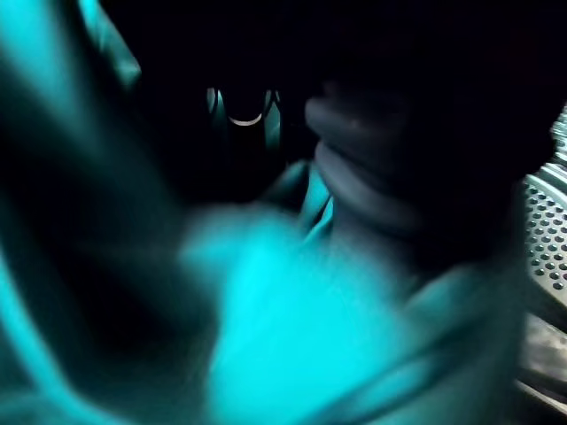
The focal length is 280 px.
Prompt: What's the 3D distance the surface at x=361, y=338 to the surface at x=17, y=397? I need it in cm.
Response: 8.5 cm

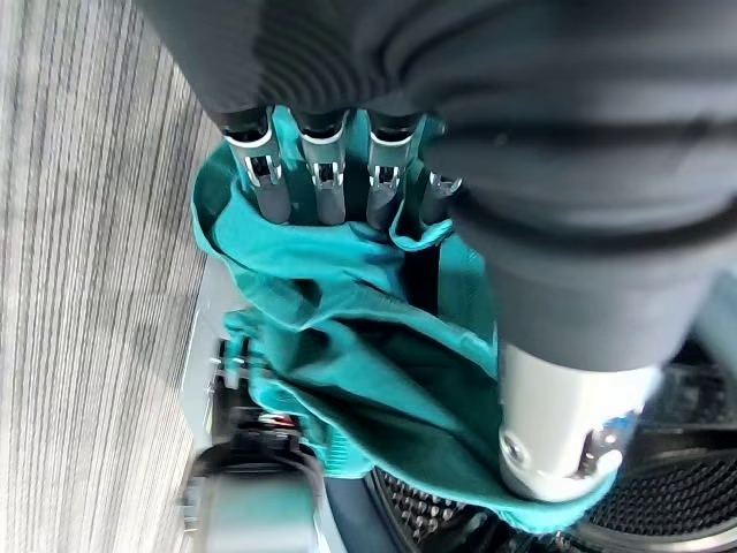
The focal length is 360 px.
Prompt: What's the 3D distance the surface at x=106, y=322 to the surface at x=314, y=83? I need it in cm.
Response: 50.0 cm

